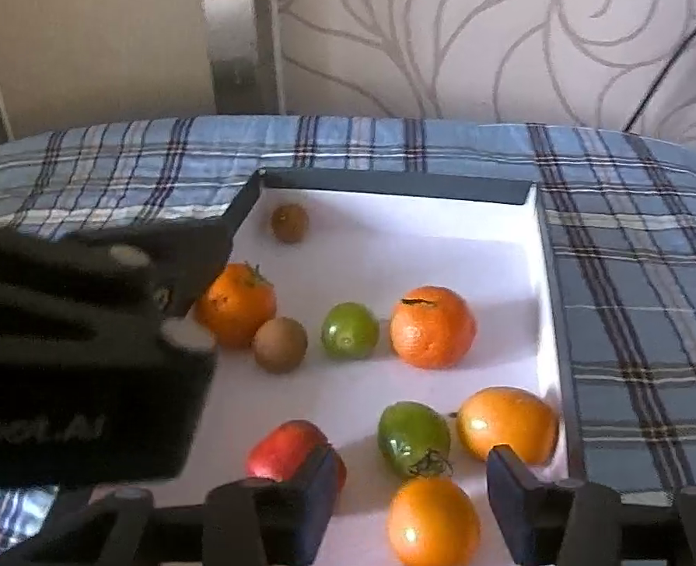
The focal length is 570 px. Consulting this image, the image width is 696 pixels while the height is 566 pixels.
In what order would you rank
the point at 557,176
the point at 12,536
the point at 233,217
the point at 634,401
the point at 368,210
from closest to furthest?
the point at 12,536, the point at 634,401, the point at 233,217, the point at 368,210, the point at 557,176

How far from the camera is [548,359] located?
23.9 cm

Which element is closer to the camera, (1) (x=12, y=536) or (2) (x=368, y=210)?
(1) (x=12, y=536)

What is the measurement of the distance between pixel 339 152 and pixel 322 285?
15.8 cm

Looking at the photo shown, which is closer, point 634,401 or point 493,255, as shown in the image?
point 634,401

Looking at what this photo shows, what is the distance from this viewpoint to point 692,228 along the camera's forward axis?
341 mm

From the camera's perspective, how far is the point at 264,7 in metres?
0.51

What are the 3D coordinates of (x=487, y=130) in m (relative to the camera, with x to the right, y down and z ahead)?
(0.111, -0.125, 0.449)

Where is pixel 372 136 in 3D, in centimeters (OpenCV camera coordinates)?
(1.8, -11.5, 44.5)

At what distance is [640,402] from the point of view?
239 millimetres

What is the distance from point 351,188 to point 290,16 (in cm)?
30.1

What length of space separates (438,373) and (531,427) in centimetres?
6.6

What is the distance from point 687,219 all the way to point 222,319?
12.18 inches

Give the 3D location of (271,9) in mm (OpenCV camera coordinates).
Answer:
(-82, -273, 531)

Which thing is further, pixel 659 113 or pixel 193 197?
pixel 659 113

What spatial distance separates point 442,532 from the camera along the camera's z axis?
0.17m

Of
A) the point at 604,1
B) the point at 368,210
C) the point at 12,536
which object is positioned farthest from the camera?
the point at 604,1

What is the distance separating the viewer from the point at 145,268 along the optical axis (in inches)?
3.44

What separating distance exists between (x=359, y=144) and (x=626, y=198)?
8.02 inches

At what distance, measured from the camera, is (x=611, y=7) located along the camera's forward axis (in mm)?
490

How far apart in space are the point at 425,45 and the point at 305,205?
0.969 feet

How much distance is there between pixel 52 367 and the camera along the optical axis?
0.175ft

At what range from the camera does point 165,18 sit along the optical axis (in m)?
0.51
